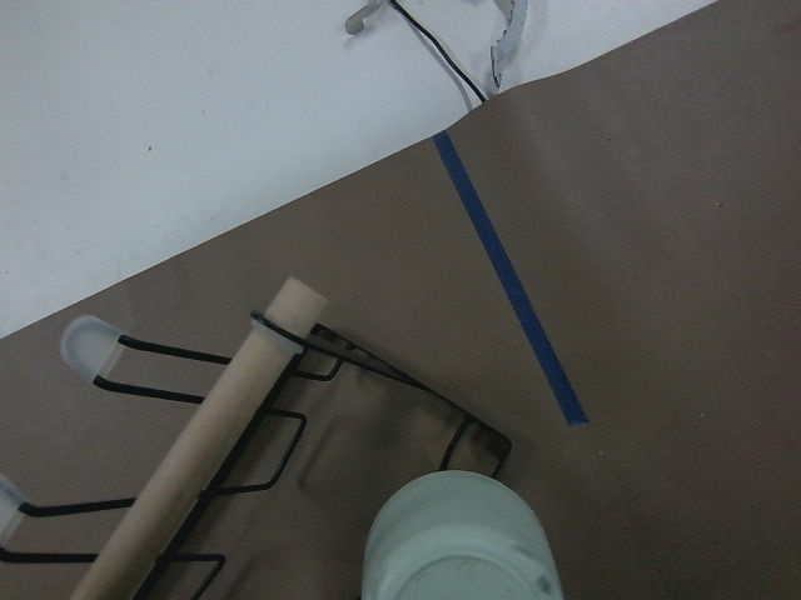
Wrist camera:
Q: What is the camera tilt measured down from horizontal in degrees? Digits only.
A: 71
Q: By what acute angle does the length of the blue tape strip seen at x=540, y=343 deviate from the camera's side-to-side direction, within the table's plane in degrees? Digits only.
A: 68
